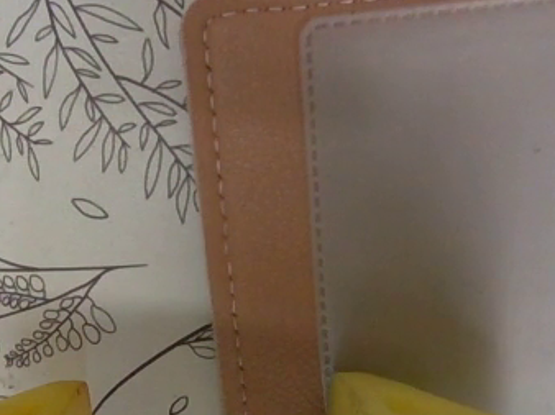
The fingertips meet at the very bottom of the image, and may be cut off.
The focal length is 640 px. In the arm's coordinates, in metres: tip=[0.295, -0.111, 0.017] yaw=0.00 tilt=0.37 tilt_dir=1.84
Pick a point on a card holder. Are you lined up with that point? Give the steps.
Card holder: pixel (454, 164)
Where the gripper would land: (214, 394)
Error right in the image ≈ 0.034 m
Error up in the image ≈ 0.036 m
Image right, in the arm's axes = (cos(yaw), sin(yaw)) = (cos(0.00), sin(0.00)) = (1.000, 0.000)
Image up, in the arm's axes = (-sin(yaw), cos(yaw)) = (0.000, 1.000)
Move = error right × image right + error up × image up = 0.034 × (1.000, 0.000) + 0.036 × (0.000, 1.000) = (0.034, 0.036) m
Target = tip + move = (0.295, -0.111) + (0.034, 0.036) = (0.329, -0.075) m
Length of the move = √(0.034² + 0.036²) = 0.050 m
Lined up (within 0.02 m)? 0.050 ≥ 0.02, so no
